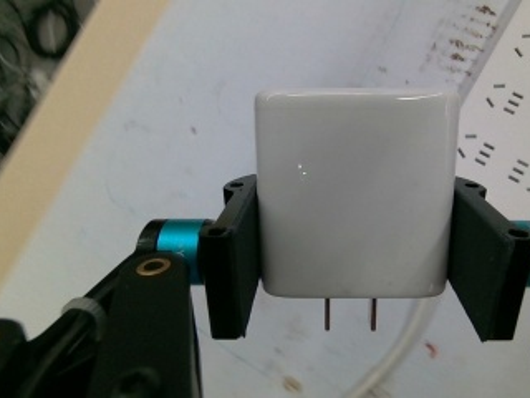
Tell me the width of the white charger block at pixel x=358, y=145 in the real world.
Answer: 4.9 centimetres
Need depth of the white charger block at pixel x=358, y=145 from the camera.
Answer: 8.8 centimetres
